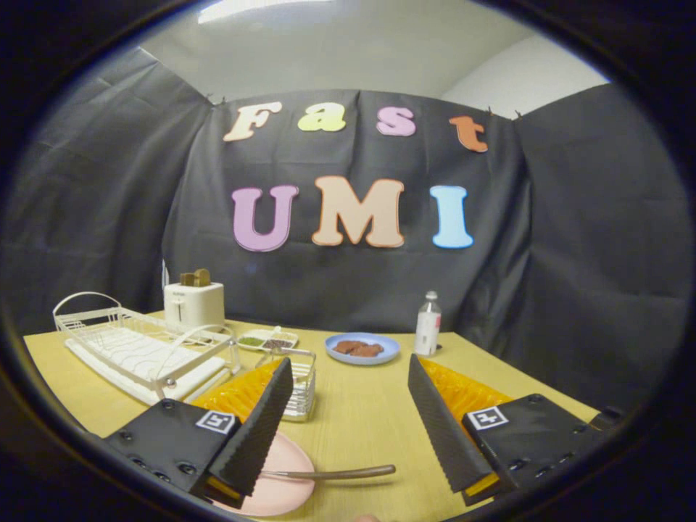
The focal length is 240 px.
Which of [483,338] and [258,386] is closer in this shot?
[258,386]

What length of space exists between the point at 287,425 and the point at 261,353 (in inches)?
11.77

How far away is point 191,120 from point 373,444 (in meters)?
1.775

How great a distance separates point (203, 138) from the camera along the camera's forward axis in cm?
97.7

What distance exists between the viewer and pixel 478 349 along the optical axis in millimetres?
592

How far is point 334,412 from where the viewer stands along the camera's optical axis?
28.9 centimetres

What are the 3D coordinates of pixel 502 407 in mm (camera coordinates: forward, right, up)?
(58, 59, -64)

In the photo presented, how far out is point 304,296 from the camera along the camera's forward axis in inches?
35.94

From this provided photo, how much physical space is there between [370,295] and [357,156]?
696mm

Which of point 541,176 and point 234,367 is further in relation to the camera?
point 541,176

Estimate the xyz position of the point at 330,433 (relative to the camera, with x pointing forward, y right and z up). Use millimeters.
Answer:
(233, -25, -261)

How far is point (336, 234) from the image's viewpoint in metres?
0.929

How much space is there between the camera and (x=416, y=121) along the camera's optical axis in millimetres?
974

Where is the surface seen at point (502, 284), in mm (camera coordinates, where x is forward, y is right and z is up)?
(827, 637, -105)

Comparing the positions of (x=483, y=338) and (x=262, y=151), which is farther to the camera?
(x=262, y=151)

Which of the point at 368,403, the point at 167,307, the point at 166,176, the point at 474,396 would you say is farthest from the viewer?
the point at 166,176

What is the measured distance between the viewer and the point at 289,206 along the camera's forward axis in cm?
95.7

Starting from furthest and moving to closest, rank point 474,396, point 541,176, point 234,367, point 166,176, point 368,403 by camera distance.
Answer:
point 166,176
point 541,176
point 234,367
point 368,403
point 474,396

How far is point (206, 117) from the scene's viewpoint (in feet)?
3.309

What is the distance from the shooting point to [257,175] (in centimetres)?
98.6

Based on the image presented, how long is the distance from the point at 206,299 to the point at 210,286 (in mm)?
95

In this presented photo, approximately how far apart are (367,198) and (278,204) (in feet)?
1.238

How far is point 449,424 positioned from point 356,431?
265mm
